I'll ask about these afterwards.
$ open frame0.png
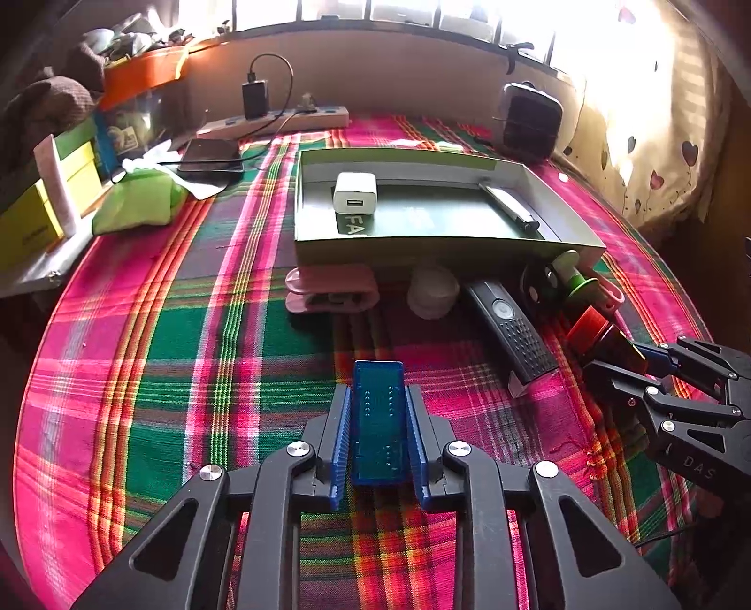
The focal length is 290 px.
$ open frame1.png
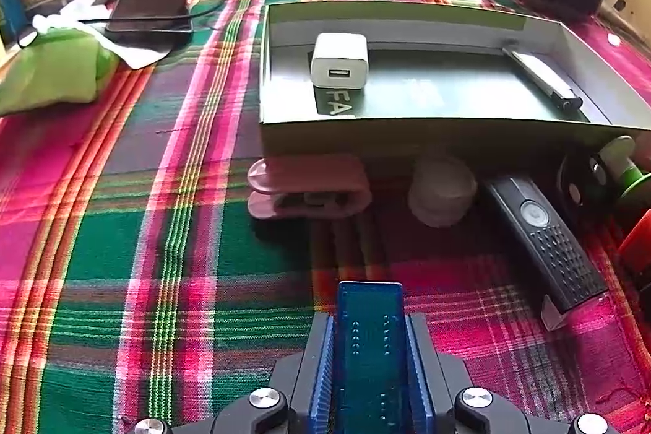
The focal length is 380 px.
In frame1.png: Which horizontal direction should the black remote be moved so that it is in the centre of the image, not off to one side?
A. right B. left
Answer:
B
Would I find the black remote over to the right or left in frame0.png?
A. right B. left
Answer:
A
